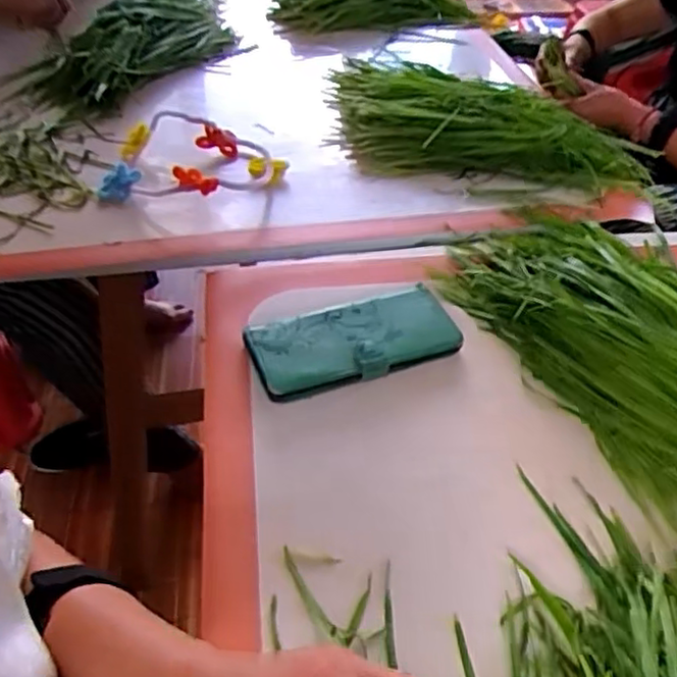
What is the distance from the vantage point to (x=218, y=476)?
0.47 metres

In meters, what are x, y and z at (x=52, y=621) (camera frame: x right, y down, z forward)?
(-0.146, 0.145, 0.355)

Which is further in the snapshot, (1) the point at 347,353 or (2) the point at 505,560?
(1) the point at 347,353

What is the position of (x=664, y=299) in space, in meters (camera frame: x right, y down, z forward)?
(0.244, -0.029, 0.521)

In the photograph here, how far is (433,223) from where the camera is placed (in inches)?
27.08

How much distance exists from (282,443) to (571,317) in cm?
24.2

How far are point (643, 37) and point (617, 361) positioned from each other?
985 mm

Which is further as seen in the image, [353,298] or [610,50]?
[610,50]

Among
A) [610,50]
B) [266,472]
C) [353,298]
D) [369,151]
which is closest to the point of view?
[266,472]

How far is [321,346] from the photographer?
538 mm

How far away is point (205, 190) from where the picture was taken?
651mm

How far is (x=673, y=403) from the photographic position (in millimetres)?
476

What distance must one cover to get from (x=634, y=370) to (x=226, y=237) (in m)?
0.37

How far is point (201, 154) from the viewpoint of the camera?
75.2cm

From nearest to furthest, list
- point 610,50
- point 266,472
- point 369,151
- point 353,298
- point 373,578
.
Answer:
1. point 373,578
2. point 266,472
3. point 353,298
4. point 369,151
5. point 610,50

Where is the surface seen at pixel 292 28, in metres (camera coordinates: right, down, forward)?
(-0.068, -0.458, 1.025)

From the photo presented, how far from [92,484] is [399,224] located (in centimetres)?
84.9

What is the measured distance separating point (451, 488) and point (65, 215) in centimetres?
44.7

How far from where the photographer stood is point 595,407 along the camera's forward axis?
0.51 meters

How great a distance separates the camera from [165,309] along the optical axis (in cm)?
155.6

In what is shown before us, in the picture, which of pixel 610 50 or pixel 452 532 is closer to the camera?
pixel 452 532

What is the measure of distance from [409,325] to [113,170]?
0.36m

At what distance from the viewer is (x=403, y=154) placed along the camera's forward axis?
2.472 ft
